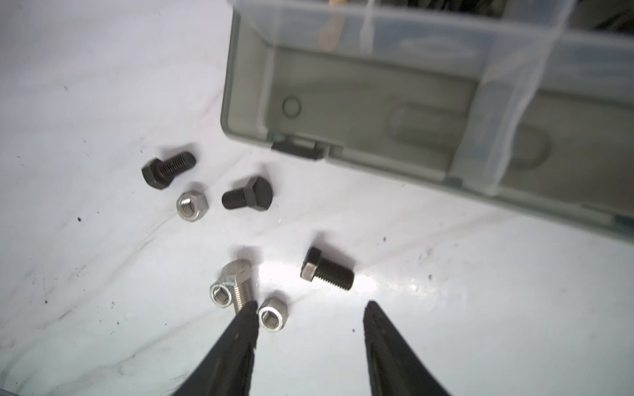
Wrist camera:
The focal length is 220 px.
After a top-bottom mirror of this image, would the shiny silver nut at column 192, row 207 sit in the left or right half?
Left

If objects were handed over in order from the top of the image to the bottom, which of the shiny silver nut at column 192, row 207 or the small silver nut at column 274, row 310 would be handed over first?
The shiny silver nut

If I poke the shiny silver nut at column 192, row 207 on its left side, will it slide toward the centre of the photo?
Yes

